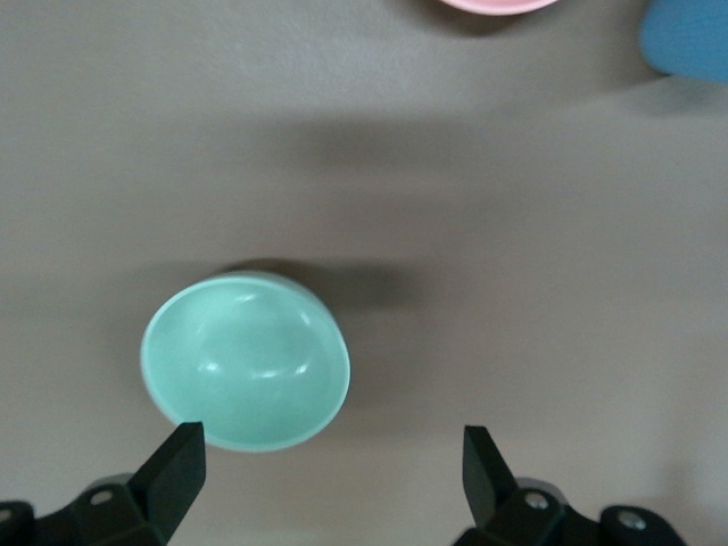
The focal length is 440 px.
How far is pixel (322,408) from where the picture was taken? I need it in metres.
0.314 m.

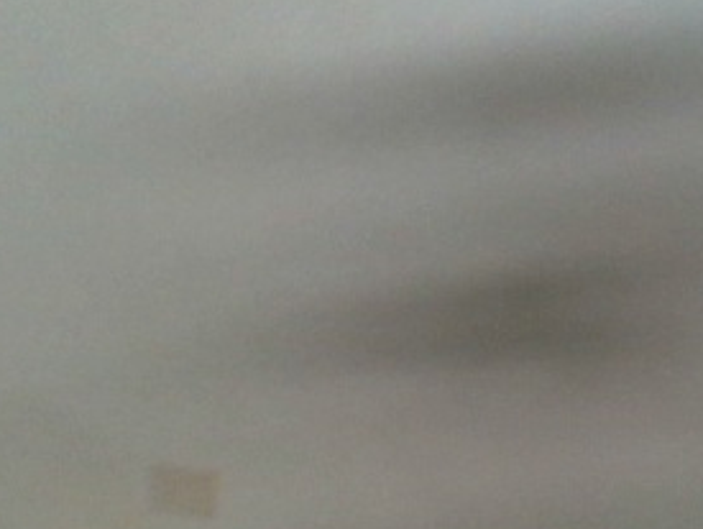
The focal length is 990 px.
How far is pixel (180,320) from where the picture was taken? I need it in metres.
0.416 m.

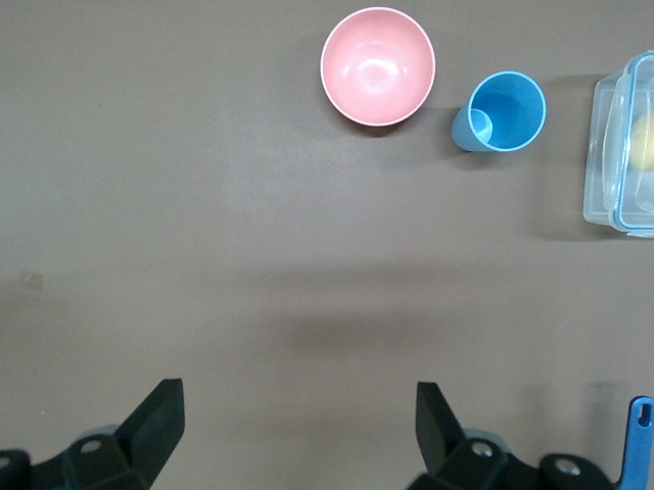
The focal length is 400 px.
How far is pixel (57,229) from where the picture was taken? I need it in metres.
0.536 m.

